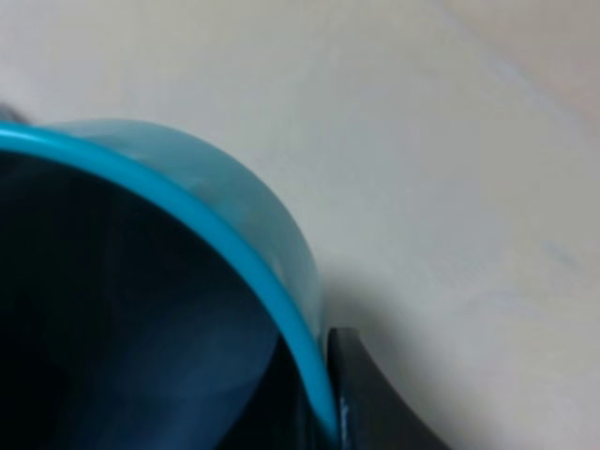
Which is further into the scene, point column 28, row 194 or point column 553, row 217? Reply in plain English. Answer: For point column 28, row 194 versus point column 553, row 217, the deeper object is point column 553, row 217.
Which is further into the scene, point column 137, row 204 or point column 492, row 342? Reply in plain English. Answer: For point column 137, row 204 versus point column 492, row 342, the deeper object is point column 492, row 342.
Which is further into the scene, point column 96, row 220 or point column 363, row 322? Reply in plain English. Answer: For point column 96, row 220 versus point column 363, row 322, the deeper object is point column 363, row 322.
